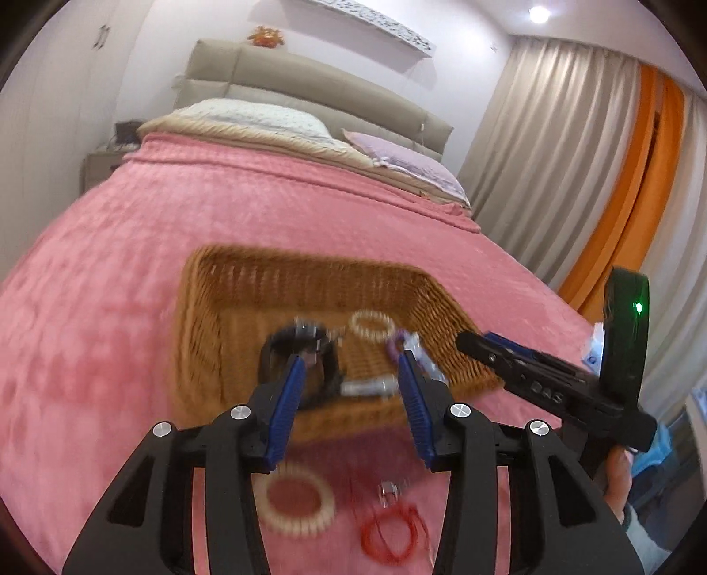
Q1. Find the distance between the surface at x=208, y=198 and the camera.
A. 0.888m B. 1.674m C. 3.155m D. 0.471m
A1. D

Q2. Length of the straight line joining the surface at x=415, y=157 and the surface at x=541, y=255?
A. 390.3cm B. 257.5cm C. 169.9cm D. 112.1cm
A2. D

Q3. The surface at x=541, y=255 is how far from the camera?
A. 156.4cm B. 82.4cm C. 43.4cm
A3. A

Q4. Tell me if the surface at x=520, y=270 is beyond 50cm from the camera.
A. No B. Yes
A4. B

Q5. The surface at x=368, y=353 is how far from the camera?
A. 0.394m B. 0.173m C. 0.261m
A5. C

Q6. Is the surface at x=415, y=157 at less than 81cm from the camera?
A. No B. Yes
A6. A

